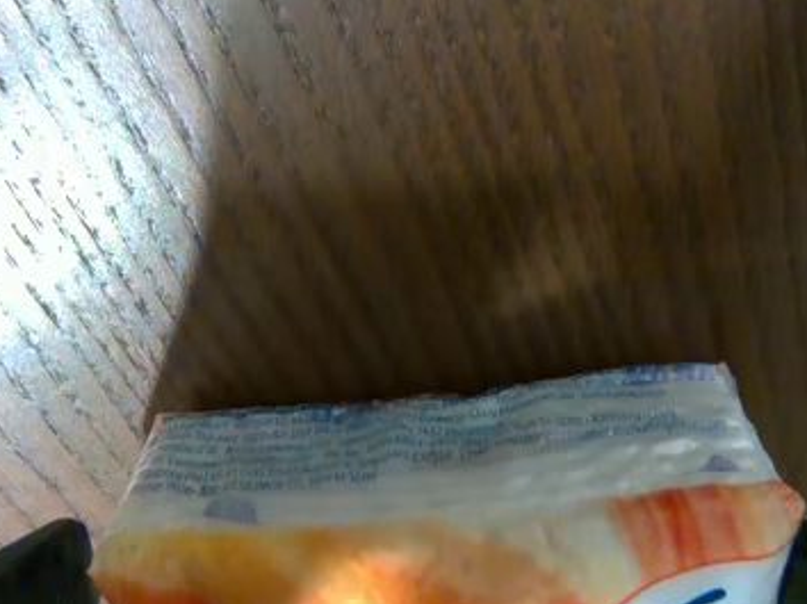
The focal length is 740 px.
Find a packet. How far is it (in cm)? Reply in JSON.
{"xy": [504, 548], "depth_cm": 7.5}
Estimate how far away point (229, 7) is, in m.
0.072
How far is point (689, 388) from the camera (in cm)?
9.0
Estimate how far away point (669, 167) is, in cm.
8.1
